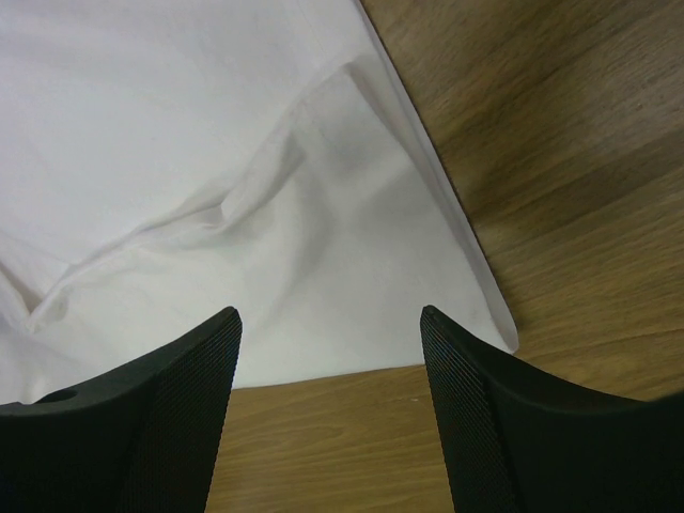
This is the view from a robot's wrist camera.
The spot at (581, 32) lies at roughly 123 mm from the camera.
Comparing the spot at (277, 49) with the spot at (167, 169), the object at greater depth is the spot at (167, 169).
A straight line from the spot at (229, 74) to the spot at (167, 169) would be 69 mm long.
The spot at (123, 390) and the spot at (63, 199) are 243 mm apart.
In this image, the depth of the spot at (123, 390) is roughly 77 mm.
